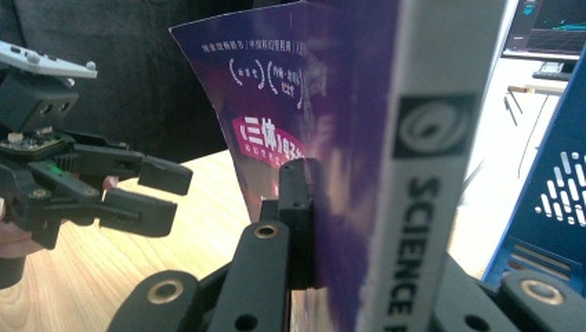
Depth to the spot at (241, 112), please. Use a full sentence. -> The spot at (241, 112) appears at a camera distance of 14.7 centimeters.
In this picture, how far from the camera is the spot at (546, 137)? Use a full sentence. -> The camera is separated from the spot at (546, 137) by 35.2 centimeters.
What's the range from the camera to the spot at (311, 220)? Use a full sentence. -> Looking through the camera, the spot at (311, 220) is about 8.4 centimeters away.
Can you tell me which is farther away, the spot at (227, 29) or the spot at (256, 252)? Use a full sentence. -> Of the pair the spot at (227, 29) and the spot at (256, 252), the one farther out is the spot at (227, 29).
